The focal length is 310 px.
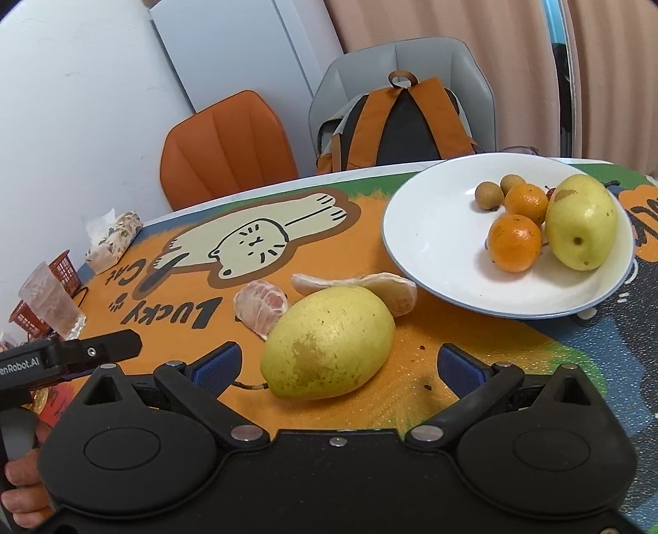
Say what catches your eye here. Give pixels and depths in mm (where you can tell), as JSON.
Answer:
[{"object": "red basket", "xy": [62, 267]}, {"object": "pale segment", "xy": [362, 281], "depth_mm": 188}, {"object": "large yellow pear", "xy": [329, 343], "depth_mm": 153}, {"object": "white plate", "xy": [432, 230], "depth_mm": 252}]

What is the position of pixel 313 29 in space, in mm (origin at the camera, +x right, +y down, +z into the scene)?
(-86, -826, 806)

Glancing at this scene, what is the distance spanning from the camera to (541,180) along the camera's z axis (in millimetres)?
237

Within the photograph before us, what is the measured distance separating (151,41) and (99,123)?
0.434 metres

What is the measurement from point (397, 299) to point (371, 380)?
5.5 cm

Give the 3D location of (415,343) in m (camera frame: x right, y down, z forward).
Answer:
(0.052, 0.048, 0.197)

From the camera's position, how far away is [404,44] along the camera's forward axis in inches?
24.06

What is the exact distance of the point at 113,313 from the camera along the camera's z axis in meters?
0.366

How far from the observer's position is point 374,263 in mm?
269

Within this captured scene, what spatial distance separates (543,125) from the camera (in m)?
1.073

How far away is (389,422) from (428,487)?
133mm

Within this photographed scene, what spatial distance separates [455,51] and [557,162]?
0.500m

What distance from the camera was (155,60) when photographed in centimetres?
80.4

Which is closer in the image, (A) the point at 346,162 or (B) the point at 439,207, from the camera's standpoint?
(B) the point at 439,207

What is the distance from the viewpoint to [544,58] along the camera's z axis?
0.856 m

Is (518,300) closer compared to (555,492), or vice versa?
(555,492)

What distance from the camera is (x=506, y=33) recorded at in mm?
849

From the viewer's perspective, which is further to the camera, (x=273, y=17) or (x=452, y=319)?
(x=273, y=17)
